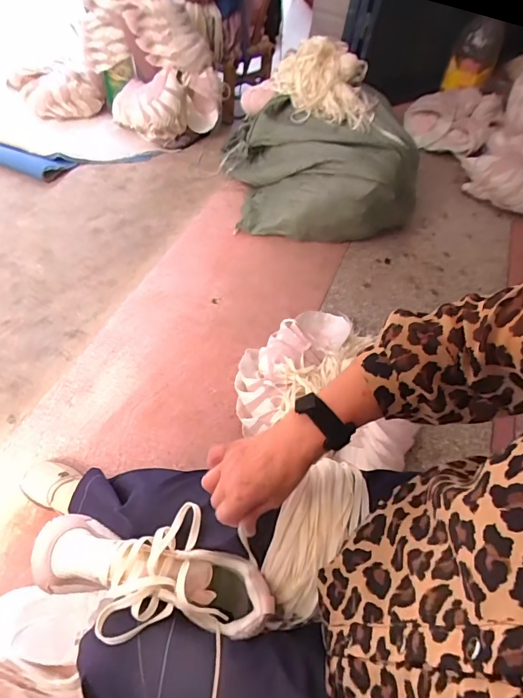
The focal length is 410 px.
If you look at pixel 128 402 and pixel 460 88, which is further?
pixel 460 88

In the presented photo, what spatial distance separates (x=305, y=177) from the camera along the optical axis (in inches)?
48.58

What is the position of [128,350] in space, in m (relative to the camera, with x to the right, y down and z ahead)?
(-0.348, 0.003, 1.071)

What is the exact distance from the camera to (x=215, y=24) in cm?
145.4

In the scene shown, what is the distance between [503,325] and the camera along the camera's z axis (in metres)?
0.32

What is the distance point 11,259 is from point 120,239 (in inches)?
12.58

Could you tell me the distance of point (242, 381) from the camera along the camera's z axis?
3.010 ft

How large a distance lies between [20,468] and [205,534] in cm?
64.2

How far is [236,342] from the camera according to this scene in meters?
1.13

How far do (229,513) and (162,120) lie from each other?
1526 millimetres

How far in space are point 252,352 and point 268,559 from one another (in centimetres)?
67.5

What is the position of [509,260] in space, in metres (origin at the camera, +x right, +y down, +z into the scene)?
(0.909, -0.324, 1.512)

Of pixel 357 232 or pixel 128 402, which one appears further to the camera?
pixel 357 232

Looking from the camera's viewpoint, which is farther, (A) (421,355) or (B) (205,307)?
(B) (205,307)

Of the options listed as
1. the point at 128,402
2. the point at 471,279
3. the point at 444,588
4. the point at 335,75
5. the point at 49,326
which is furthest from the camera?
the point at 471,279

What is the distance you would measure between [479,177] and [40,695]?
1.94 meters

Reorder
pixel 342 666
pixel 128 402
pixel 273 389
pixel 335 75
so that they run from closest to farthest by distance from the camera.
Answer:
pixel 342 666
pixel 273 389
pixel 128 402
pixel 335 75

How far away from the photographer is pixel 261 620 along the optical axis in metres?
0.41

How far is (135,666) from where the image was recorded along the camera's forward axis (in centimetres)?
37.7

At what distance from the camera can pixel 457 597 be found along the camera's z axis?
0.26m

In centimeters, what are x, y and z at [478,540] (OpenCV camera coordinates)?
(12.9, 11.3, 24.4)

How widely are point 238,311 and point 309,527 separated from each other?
2.700 feet

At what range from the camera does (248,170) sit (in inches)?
56.03
